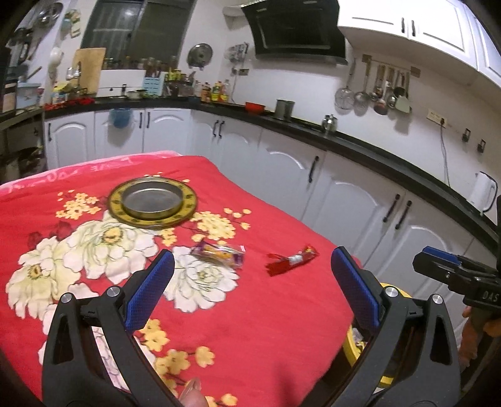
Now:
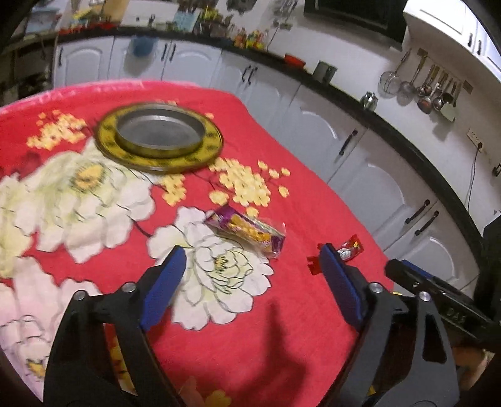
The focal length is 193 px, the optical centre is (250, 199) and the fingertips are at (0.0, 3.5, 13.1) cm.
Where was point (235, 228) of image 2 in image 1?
[208, 252]
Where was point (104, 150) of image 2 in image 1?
[117, 217]
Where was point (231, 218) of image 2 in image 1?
[204, 247]
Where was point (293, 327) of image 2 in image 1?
[256, 310]
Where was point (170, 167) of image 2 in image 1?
[163, 223]
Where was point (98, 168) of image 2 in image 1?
[117, 229]
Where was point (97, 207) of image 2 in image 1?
[122, 252]
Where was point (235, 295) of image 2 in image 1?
[213, 292]
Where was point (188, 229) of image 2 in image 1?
[180, 258]
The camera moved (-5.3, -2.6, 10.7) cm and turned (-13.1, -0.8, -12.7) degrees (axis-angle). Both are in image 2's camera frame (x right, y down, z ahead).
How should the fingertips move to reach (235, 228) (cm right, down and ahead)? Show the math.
Match in image 1: (208, 252)
Lens distortion: too large to triangulate
Estimated depth: about 17.5 cm
Right of the camera = (x - centre x) * depth / focal length = (235 - 250) * 17.5 / 193 = -1.4 cm
Down from the camera = (y - centre y) * depth / focal length = (228 - 199) * 17.5 / 193 = 2.6 cm
Offset = (right, down, depth) - fingertips = (-1.4, 2.6, 17.5) - (0.0, 3.5, 13.1) = (-1.4, -0.9, 4.4) cm
Between the fingers? no
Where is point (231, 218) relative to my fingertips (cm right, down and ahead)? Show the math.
Match in image 1: (204, 247)
Lens distortion: too large to triangulate
Estimated depth: about 17.7 cm
Right of the camera = (x - centre x) * depth / focal length = (231 - 250) * 17.7 / 193 = -1.7 cm
Down from the camera = (y - centre y) * depth / focal length = (218 - 199) * 17.7 / 193 = 1.7 cm
Offset = (right, down, depth) - fingertips = (-1.7, 1.7, 17.7) - (0.0, 3.5, 13.1) = (-1.7, -1.8, 4.6) cm
Between the fingers? no
